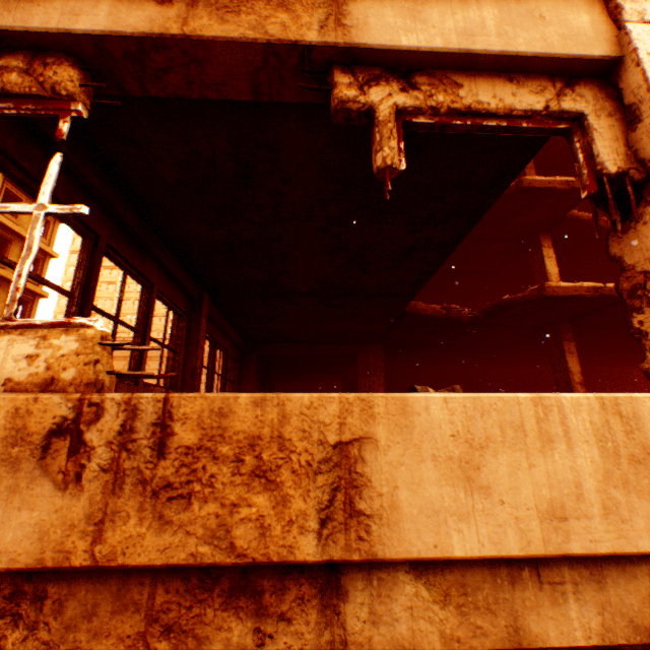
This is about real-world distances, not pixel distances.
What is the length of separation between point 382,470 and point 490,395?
63cm

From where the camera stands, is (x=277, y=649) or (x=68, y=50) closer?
(x=277, y=649)

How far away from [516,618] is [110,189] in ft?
16.1

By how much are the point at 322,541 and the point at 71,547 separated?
1012 millimetres

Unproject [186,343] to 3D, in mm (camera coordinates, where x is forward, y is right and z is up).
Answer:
(6387, -2724, -369)

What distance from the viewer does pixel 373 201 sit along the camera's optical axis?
418cm

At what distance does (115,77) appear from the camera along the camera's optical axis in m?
2.40

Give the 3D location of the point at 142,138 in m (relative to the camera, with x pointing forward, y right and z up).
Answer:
(3.24, -1.82, 1.86)

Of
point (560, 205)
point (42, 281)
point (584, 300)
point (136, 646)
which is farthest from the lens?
point (560, 205)

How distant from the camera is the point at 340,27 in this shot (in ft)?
7.36

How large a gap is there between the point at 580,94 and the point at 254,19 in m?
2.38

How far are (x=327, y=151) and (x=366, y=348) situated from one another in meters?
8.94

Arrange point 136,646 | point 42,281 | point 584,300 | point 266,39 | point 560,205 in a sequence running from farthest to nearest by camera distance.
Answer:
1. point 560,205
2. point 584,300
3. point 42,281
4. point 266,39
5. point 136,646

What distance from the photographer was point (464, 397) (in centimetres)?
156

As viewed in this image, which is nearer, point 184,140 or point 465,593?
point 465,593

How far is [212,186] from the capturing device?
3.90 meters

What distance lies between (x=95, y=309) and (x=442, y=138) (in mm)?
4240

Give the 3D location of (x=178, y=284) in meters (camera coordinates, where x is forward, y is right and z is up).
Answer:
(5.96, -2.69, 0.74)

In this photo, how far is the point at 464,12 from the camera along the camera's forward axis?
235 cm

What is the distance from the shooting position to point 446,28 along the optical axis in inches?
90.3

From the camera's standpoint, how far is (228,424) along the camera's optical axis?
4.83 ft

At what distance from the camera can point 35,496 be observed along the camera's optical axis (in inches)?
53.3

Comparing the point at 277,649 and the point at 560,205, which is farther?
the point at 560,205
